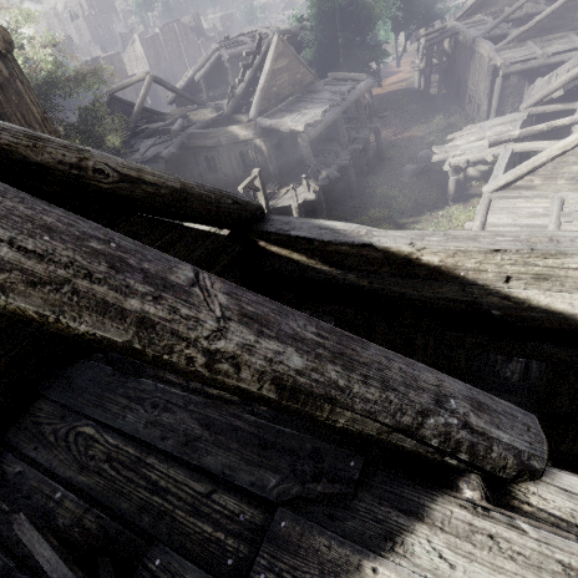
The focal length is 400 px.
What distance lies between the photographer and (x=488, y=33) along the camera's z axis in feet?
105

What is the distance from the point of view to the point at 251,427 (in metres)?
2.29

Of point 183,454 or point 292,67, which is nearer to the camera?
point 183,454

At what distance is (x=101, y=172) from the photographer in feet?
9.85

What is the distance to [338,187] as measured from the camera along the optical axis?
26.2 meters

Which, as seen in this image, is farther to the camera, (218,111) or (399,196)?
(218,111)

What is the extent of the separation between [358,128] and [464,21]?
23.6 metres

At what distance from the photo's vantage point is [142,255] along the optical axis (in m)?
1.38

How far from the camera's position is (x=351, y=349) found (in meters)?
1.71

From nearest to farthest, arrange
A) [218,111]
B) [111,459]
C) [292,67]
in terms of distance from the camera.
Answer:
[111,459] → [292,67] → [218,111]

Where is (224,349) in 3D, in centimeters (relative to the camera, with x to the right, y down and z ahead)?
(-24, 22, 144)

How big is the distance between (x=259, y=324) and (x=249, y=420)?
3.42ft

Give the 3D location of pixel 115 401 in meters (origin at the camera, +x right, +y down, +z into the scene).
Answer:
(-1.19, 0.77, 2.61)

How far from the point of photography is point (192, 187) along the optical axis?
393 cm

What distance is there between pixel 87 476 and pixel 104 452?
0.15m

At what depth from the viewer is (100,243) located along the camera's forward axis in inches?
51.3

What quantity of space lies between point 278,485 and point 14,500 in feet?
5.19

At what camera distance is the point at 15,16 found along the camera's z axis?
53.7 ft

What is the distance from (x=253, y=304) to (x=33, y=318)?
79 cm

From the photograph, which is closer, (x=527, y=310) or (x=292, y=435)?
(x=292, y=435)

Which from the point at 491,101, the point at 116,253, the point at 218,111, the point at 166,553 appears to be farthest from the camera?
the point at 491,101

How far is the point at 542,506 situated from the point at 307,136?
60.1ft

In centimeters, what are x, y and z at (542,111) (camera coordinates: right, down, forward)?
(1267, -902, 2169)
